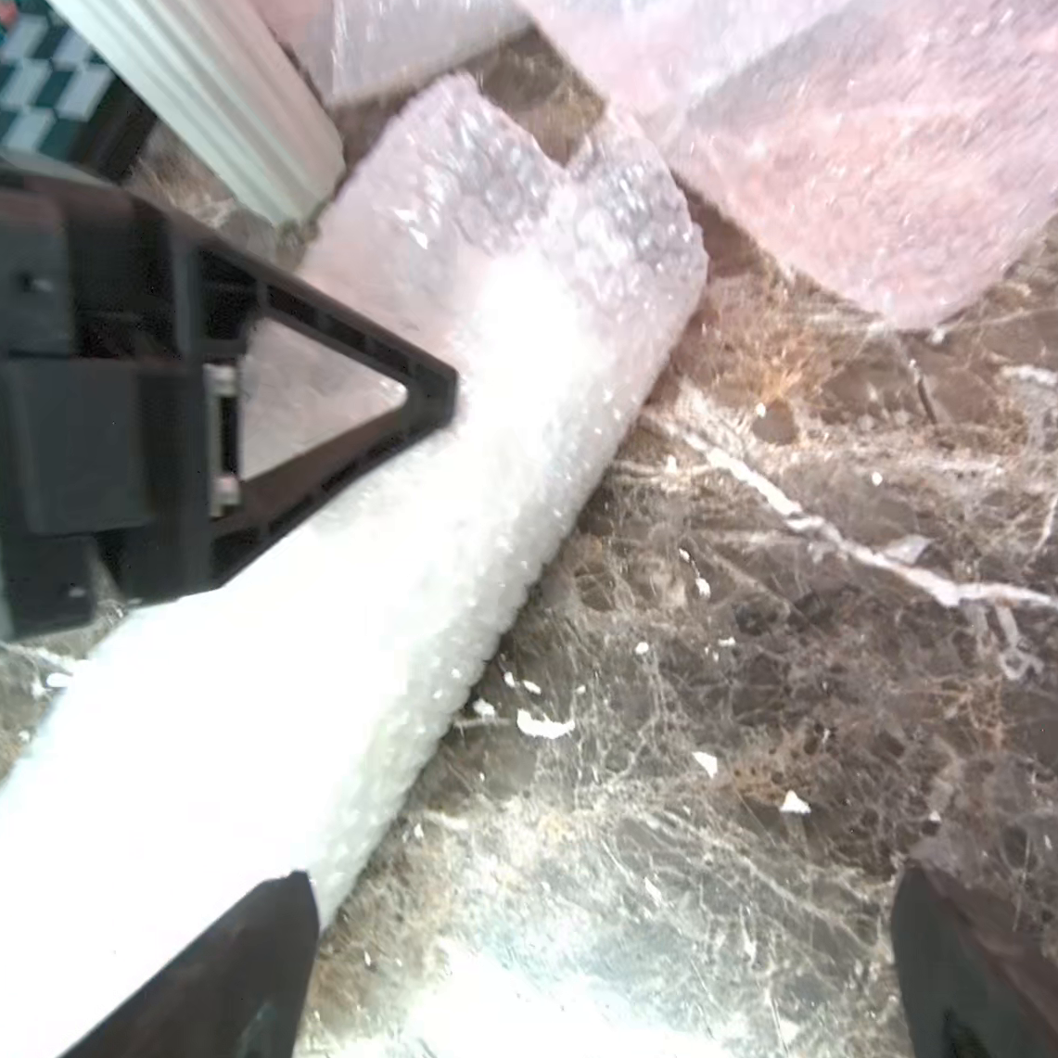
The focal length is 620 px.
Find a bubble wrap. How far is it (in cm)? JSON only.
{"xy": [388, 34], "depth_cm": 28.6}
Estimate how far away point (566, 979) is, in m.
0.194
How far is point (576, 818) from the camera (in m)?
0.207
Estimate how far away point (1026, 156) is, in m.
0.229
